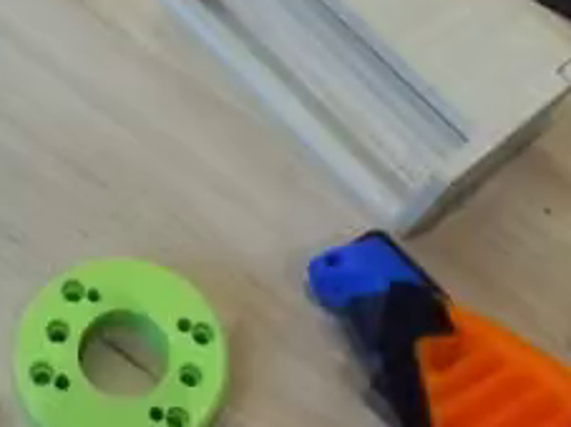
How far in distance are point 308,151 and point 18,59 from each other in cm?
15.0

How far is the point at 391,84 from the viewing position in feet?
1.454

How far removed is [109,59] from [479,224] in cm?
20.0

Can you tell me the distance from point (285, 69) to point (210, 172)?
2.72 inches

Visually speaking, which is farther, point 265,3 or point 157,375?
point 265,3

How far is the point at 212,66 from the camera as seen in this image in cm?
47.2

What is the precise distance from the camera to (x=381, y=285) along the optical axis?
39.7 centimetres

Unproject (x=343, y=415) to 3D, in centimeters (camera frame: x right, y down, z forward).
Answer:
(2.4, 8.8, 40.2)

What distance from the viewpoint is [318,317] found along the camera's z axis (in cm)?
42.1

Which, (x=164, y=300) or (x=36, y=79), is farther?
(x=36, y=79)

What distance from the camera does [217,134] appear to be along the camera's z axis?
0.452 metres

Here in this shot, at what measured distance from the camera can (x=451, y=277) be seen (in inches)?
17.68

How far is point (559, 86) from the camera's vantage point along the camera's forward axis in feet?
1.475

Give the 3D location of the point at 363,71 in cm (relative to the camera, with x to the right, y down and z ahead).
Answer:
(3.6, -6.8, 45.0)

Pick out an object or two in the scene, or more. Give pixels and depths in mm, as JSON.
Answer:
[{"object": "lime-green disc", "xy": [119, 357], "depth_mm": 386}, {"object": "slotted wooden box", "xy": [363, 26], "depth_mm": 438}]

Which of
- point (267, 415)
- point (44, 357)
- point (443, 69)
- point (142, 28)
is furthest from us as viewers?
point (142, 28)

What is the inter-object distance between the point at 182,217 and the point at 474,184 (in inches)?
5.76

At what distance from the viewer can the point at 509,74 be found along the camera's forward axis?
44.5cm
